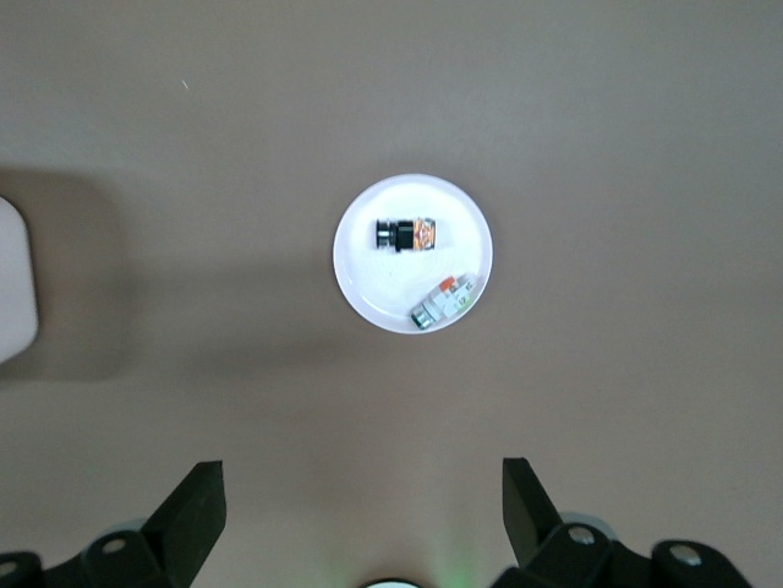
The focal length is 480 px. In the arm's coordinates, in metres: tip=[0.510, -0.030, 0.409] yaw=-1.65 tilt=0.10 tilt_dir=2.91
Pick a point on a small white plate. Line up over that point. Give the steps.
Small white plate: at (384, 282)
Going straight down, the gripper lands at: (387, 272)
Error right in the picture ~ -0.003 m
Error up in the picture ~ -0.012 m
Picture right, in the arm's axes = (cos(yaw), sin(yaw)) = (cos(-1.65), sin(-1.65)) = (-0.079, -0.997)
Picture up, in the arm's axes = (-sin(yaw), cos(yaw)) = (0.997, -0.079)
Move = error right * picture right + error up * picture up = -0.003 * (-0.079, -0.997) + (-0.012) * (0.997, -0.079) = (-0.012, 0.004) m
Target = tip + move = (0.510, -0.030) + (-0.012, 0.004) = (0.498, -0.026) m
Length of the move = sqrt((-0.012)**2 + 0.004**2) = 0.013 m
Lined up already (within 0.02 m)? 0.013 < 0.02, so yes
